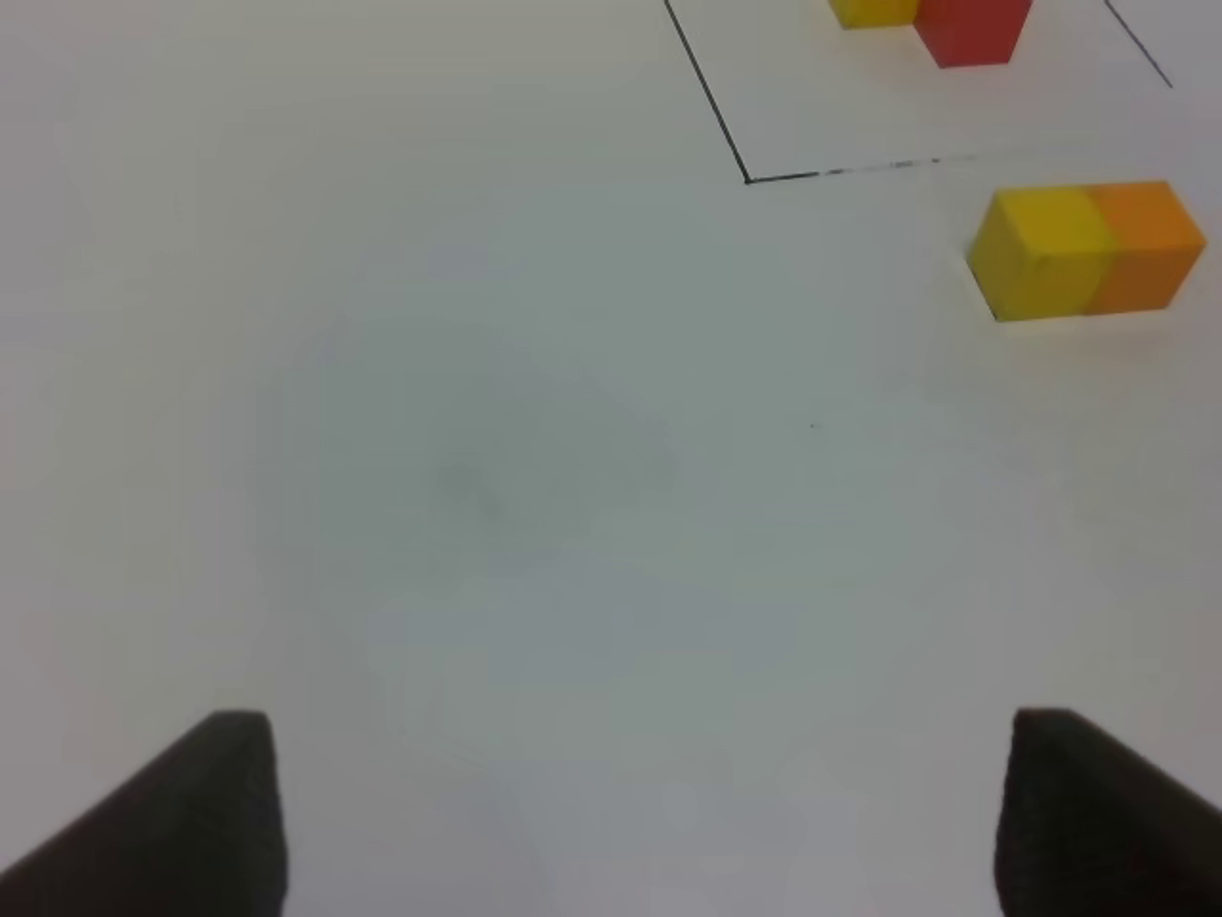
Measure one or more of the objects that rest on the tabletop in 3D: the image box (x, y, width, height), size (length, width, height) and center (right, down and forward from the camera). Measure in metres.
1. yellow block: [968, 187, 151, 134]; [0.042, 0.041, 0.036]; [0.176, -0.082, 0.482] m

